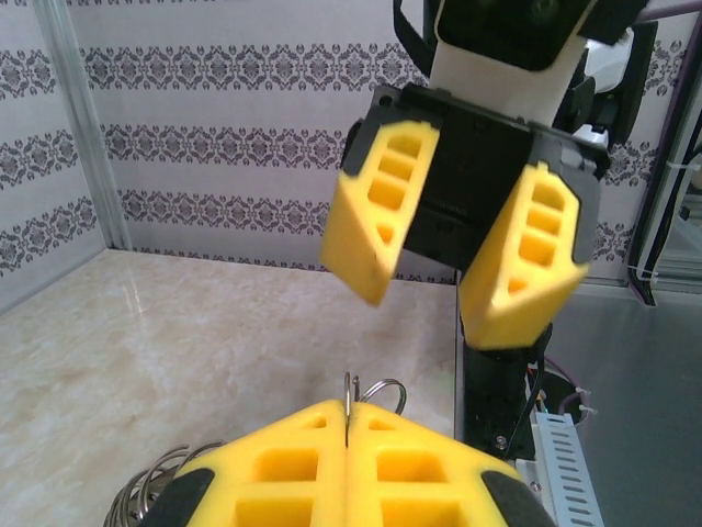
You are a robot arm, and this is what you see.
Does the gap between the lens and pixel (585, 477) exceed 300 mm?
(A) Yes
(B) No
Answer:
A
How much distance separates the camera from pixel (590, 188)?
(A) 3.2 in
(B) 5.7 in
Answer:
B
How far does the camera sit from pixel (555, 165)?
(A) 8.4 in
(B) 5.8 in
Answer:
B
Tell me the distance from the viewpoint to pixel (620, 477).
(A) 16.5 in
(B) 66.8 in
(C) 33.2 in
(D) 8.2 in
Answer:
A
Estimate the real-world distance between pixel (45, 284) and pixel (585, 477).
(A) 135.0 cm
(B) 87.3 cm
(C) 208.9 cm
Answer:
B
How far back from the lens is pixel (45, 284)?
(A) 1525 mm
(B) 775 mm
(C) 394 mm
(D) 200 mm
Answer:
B
